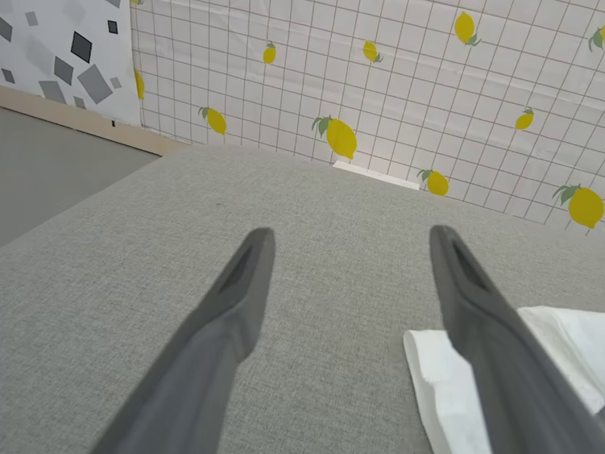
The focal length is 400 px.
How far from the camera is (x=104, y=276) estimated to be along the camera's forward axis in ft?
0.935

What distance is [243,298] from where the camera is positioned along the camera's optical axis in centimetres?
8.9

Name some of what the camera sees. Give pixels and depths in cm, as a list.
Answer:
- lemon-patterned panel (433,64): 80.7 cm

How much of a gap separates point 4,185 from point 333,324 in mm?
1039

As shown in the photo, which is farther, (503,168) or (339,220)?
(503,168)

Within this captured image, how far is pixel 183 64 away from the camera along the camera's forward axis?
0.999m

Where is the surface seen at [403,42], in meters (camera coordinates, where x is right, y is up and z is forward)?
(0.213, 0.394, 0.807)

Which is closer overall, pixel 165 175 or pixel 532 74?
pixel 165 175

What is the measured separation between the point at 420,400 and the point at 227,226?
0.204 meters

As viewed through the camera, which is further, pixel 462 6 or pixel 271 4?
pixel 271 4

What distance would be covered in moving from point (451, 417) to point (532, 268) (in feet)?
0.629

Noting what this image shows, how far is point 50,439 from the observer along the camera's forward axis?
0.194m

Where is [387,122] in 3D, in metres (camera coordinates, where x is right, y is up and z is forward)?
(0.197, 0.247, 0.901)

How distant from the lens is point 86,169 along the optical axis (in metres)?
1.072

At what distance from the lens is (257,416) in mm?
206

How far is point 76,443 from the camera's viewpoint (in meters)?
0.193

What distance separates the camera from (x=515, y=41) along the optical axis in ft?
2.408

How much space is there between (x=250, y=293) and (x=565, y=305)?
0.983ft
